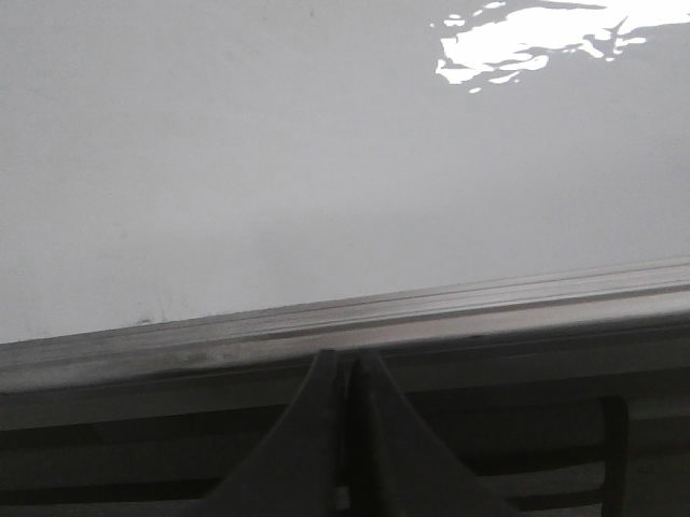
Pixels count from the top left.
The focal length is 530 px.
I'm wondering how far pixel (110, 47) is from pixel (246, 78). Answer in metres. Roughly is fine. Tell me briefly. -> Estimated: 0.06 m.
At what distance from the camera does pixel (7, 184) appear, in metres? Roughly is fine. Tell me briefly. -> Roughly 0.22 m.
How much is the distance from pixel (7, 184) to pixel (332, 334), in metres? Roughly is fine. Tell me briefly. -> approx 0.15 m
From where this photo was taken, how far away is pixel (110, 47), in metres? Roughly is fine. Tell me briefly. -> That's 0.21 m.
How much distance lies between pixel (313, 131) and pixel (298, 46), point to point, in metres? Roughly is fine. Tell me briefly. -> 0.03 m
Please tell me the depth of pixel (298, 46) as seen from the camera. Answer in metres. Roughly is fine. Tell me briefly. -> The depth is 0.20 m.
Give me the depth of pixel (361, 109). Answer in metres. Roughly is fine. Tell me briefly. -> It's roughly 0.19 m from the lens.
